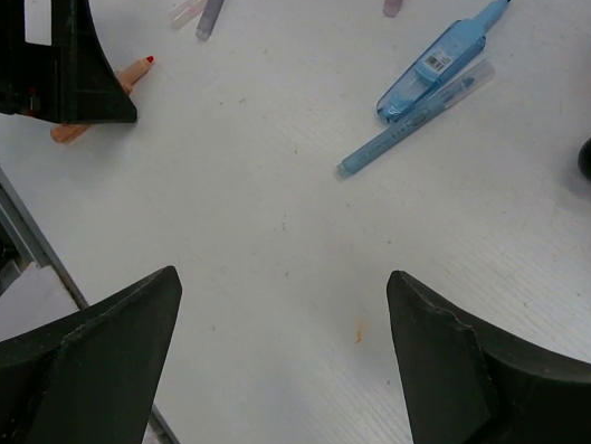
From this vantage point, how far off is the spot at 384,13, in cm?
33 centimeters or so.
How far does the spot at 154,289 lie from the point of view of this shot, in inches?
About 5 inches.
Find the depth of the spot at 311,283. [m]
Roughly 0.29 meters.
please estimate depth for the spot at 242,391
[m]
0.29 meters or so.
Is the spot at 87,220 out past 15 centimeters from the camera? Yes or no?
Yes.
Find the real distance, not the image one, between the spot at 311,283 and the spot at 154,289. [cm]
Somewhere around 18 centimeters.
